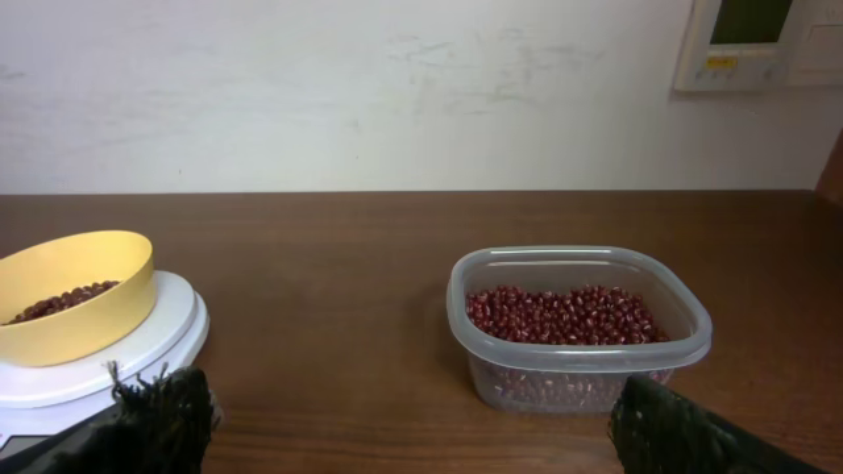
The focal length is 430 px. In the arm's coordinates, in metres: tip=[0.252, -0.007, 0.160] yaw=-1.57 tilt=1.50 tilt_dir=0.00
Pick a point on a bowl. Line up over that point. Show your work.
Bowl: pixel (69, 295)
Where the gripper would land: below the image
Error right in the image ≈ -0.285 m
Error up in the image ≈ 0.208 m
Image right, in the arm's axes = (cos(yaw), sin(yaw)) = (cos(-1.57), sin(-1.57)) = (0.001, -1.000)
Image up, in the arm's axes = (-sin(yaw), cos(yaw)) = (1.000, 0.001)
Move = error right * image right + error up * image up = -0.285 * (0.001, -1.000) + 0.208 * (1.000, 0.001) = (0.208, 0.285) m
Goal = tip + move = (0.252, -0.007) + (0.208, 0.285) = (0.460, 0.278) m
Distance to move = sqrt(0.208^2 + 0.285^2) = 0.353 m
Already lined up (within 0.02 m)? 0.353 >= 0.02, so no
